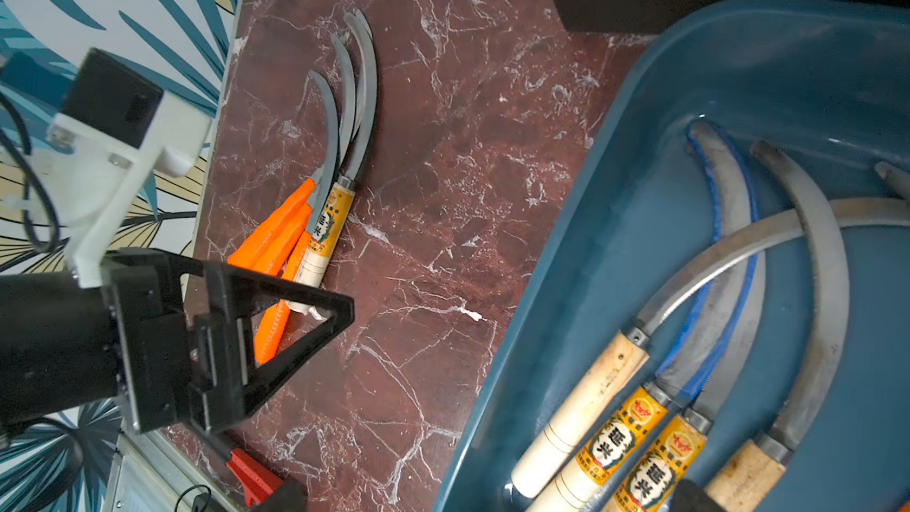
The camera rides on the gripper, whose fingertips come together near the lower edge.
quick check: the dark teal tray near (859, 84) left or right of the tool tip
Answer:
right
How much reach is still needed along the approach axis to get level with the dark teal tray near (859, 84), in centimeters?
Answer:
13 centimeters
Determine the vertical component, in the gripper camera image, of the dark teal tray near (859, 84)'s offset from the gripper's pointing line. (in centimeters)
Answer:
9 centimeters up
